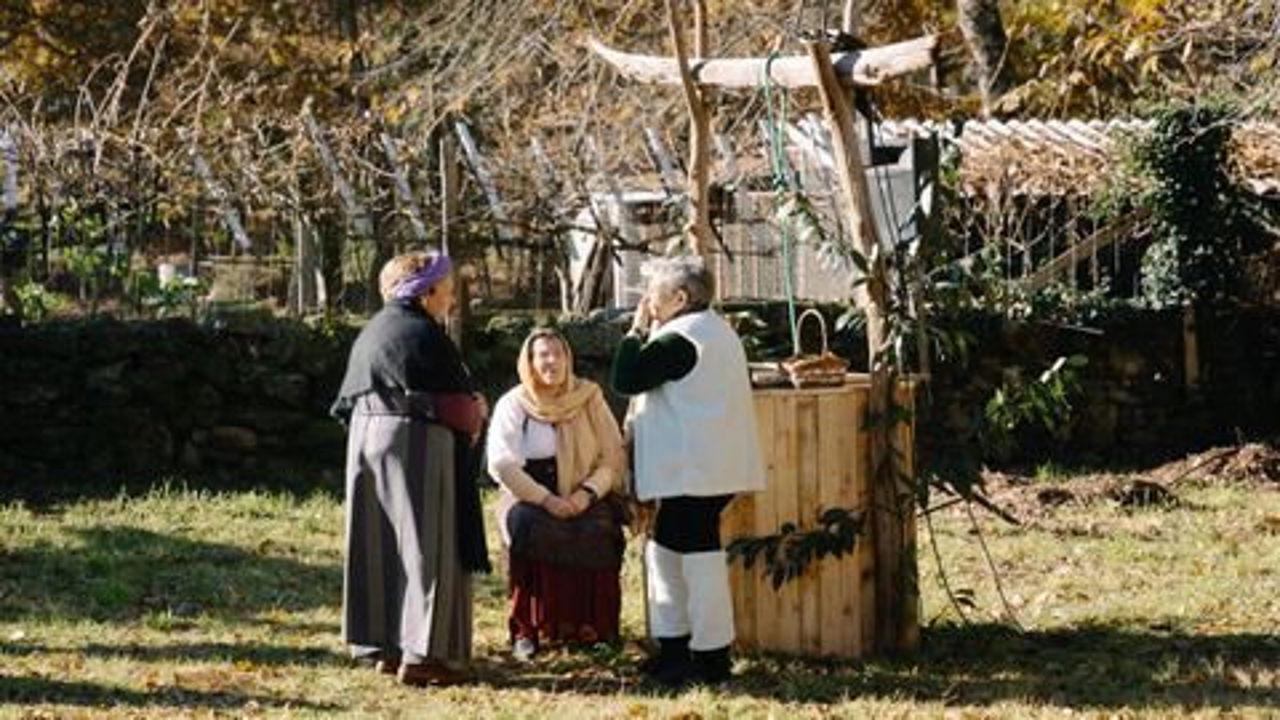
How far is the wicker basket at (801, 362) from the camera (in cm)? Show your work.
Opposite edges: (814, 308), (814, 386)
Actual size: about 31.3 cm
Size in the image = 386 - 308 = 78 px
Focal length: about 2140 px
Depth = focal length * actual size / size in the image = 2140 * 31.3 / 78 = 858.7 cm
